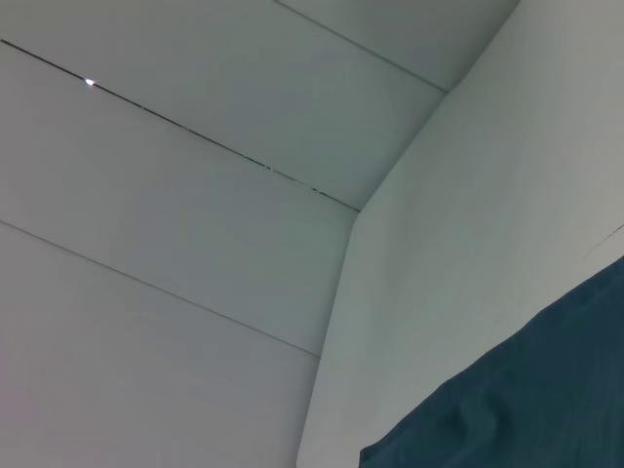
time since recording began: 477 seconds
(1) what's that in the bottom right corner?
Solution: a piece of dark blue fabric
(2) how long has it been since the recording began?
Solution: it's been 477 seconds since the recording began.
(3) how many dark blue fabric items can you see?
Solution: just one
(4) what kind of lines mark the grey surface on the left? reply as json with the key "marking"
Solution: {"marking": "thin, straight, roughly parallel diagonal lines"}
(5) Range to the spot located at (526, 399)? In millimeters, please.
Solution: 456
